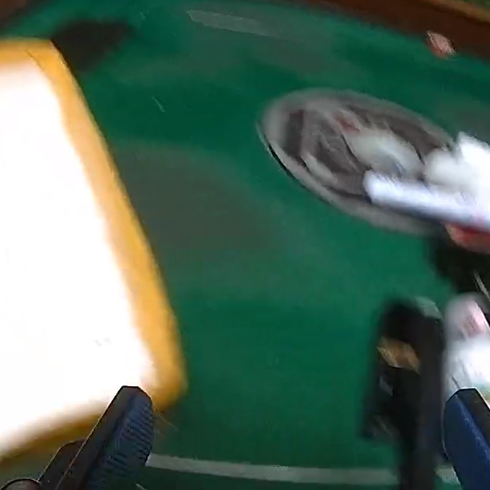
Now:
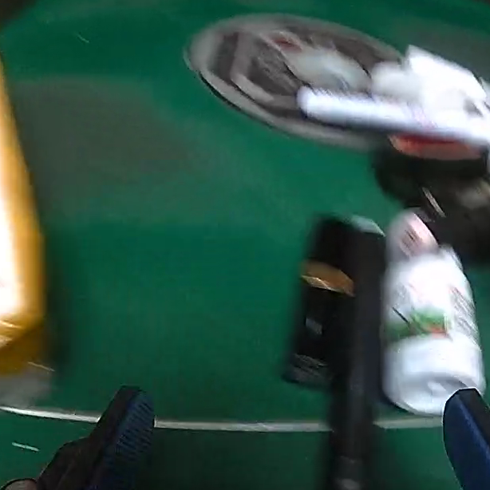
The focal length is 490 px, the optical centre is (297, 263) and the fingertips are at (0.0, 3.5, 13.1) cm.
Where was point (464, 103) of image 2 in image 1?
out of view
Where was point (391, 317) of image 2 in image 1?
[450, 386]
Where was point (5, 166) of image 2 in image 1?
[114, 230]
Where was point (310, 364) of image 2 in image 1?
[383, 425]
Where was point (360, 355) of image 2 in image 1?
[424, 417]
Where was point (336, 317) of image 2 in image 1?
[404, 385]
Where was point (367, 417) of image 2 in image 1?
[430, 468]
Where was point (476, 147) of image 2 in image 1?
out of view
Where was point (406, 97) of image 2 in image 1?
[459, 187]
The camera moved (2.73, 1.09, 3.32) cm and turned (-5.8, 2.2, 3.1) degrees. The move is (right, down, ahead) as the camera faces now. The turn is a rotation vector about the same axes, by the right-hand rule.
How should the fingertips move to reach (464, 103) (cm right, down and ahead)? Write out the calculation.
Same point in image 1: out of view, so can't triangulate
Estimated depth ≈ 29.4 cm
Right of the camera ≈ 10.8 cm
Down from the camera ≈ -10.4 cm
From the fingertips = (right, down, depth) - fingertips = (10.8, -10.4, 29.4) - (0.0, 3.5, 13.1) = (10.8, -13.9, 16.3) cm
Between the fingers? no
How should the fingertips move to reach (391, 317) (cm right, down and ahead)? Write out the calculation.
Same point in image 1: (450, 386)
Lens distortion: too large to triangulate
Estimated depth ≈ 17.7 cm
Right of the camera = (x - centre x) × depth / focal length = (391 - 297) × 17.7 / 490 = 3.4 cm
Down from the camera = (y - centre y) × depth / focal length = (317 - 263) × 17.7 / 490 = 2.0 cm
From the fingertips = (right, down, depth) - fingertips = (3.4, 2.0, 17.7) - (0.0, 3.5, 13.1) = (3.4, -1.5, 4.6) cm
Between the fingers? no
